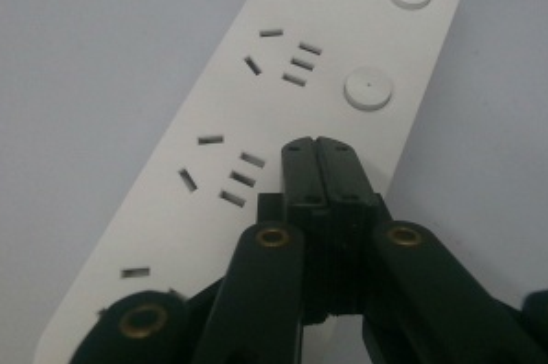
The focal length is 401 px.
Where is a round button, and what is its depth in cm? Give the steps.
Pixel: (367, 89)
Edges: (344, 90), (393, 90)
Apparent size = 393 - 344 = 49 px
Real size ≈ 1.4 cm
Depth = focal length × real size / apparent size = 401 × 1.4 / 49 = 11.5 cm
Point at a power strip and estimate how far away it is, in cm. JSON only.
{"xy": [269, 111], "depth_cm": 12.1}
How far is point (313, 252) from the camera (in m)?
0.07
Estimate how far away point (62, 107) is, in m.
0.16
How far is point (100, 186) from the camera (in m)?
0.15
